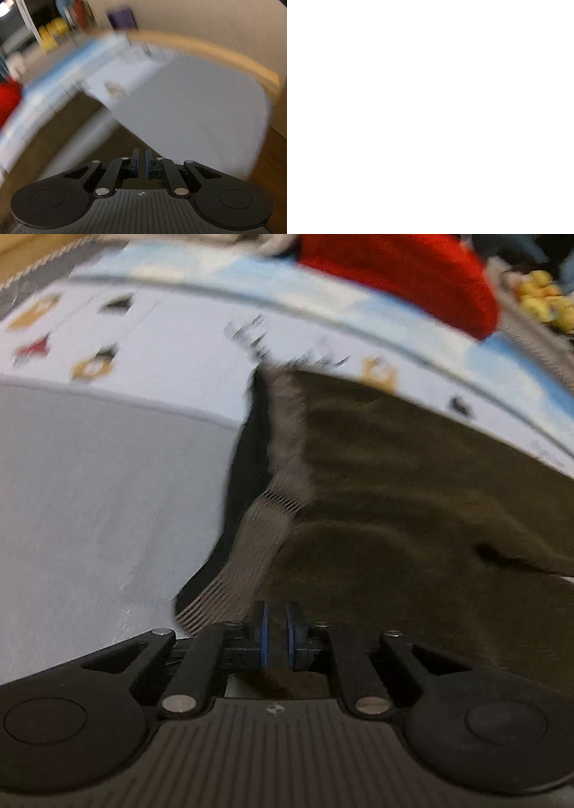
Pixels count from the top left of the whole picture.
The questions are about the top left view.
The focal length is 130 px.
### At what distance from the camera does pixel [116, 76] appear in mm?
Around 472 mm.

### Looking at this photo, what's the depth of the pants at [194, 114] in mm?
Around 290 mm.

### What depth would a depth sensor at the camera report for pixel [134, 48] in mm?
Around 602 mm.

